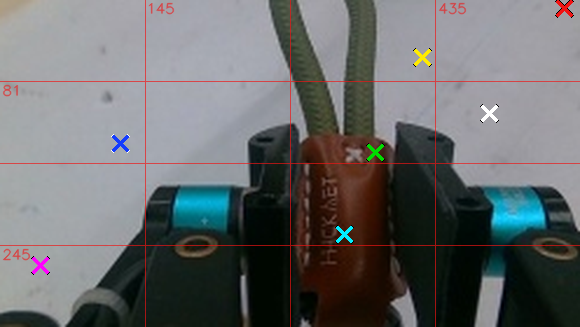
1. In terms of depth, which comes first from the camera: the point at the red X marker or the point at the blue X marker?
The point at the blue X marker
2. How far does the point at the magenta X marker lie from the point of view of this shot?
Around 0.175 meters
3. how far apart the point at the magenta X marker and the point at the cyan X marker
Around 0.126 meters
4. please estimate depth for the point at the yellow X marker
Around 0.224 meters
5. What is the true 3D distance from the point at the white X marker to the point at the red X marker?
Around 0.084 meters
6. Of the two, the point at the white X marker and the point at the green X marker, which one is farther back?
The point at the white X marker
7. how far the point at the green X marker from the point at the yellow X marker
Around 0.134 meters
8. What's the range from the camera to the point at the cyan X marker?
Around 0.096 meters
